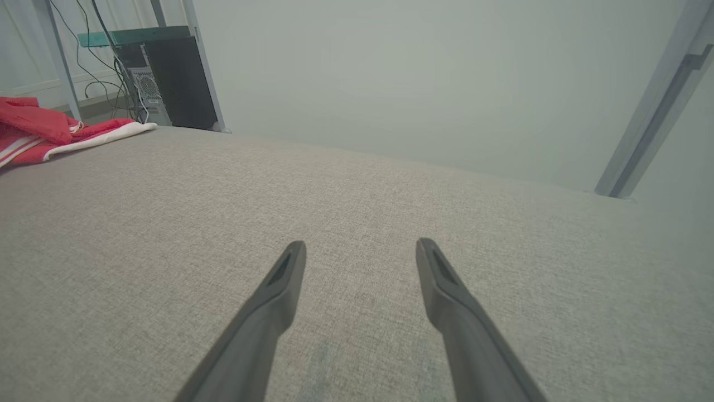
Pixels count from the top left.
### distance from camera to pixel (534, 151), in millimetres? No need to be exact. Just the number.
543

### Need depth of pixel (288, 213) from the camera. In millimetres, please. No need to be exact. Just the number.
225

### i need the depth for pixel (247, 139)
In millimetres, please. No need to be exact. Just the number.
407

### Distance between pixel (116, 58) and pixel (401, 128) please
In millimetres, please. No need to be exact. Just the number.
1306

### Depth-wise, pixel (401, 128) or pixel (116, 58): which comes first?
pixel (401, 128)

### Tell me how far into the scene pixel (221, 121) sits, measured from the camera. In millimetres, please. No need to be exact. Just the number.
835

